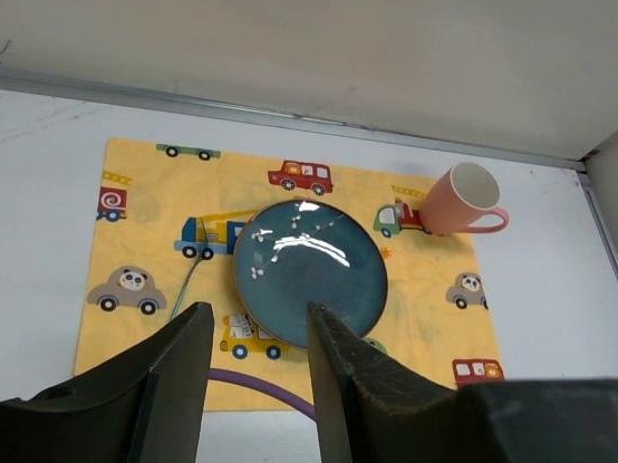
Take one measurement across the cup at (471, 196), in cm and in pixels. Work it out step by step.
Physical span ≈ 10.1 cm
Endpoints: (425, 198), (498, 196)
Span in the image = √((498 - 425)² + (198 - 196)²) = 73 px
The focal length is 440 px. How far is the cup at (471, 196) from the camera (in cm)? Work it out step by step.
Depth = focal length × physical span / span in the image = 440 × 10.1 / 73 = 60.9 cm
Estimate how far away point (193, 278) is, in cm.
55.8
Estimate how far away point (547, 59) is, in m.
0.64
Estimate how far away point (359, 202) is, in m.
0.67
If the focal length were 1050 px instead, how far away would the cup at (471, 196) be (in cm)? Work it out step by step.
Depth = focal length × physical span / span in the image = 1050 × 10.1 / 73 = 145.3 cm
